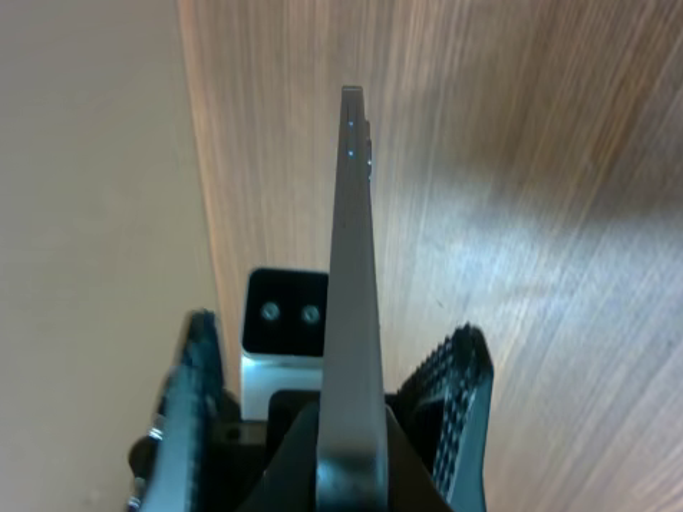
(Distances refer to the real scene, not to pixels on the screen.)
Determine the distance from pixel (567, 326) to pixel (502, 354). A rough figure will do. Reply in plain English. The direct distance between pixel (567, 326) and pixel (502, 354) works out to 66 millimetres.
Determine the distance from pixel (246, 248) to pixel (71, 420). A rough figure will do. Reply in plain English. The direct distance between pixel (246, 248) and pixel (71, 420) works out to 288 millimetres.
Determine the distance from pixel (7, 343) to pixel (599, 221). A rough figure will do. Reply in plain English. The direct distance between pixel (7, 343) and pixel (599, 221) works out to 512 millimetres.
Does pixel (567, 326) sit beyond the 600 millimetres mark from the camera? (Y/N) N
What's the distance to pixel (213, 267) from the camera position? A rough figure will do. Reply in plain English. The estimated depth of pixel (213, 267) from the camera is 628 millimetres.
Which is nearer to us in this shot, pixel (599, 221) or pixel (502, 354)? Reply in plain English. Looking at pixel (599, 221) and pixel (502, 354), the camera sits closer to pixel (599, 221).
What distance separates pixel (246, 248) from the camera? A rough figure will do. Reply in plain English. Relative to the camera, pixel (246, 248) sits at a depth of 555 millimetres.
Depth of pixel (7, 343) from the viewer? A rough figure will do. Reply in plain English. Pixel (7, 343) appears at a camera distance of 443 millimetres.
